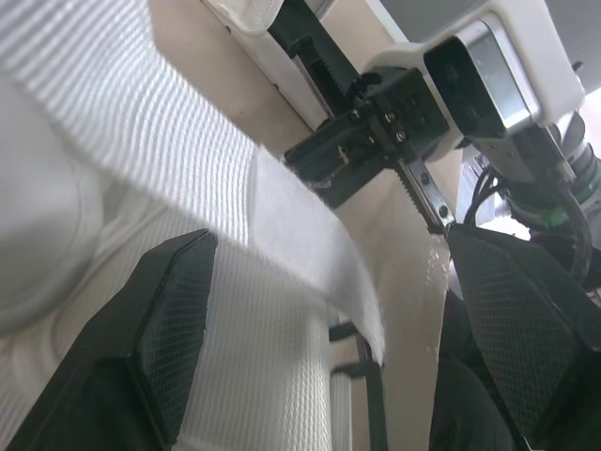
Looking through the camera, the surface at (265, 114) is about 24cm away.
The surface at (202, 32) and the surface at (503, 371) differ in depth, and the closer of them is the surface at (503, 371).
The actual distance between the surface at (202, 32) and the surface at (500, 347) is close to 23cm.
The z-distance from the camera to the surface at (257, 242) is 8cm.
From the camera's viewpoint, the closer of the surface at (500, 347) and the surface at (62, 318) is the surface at (500, 347).
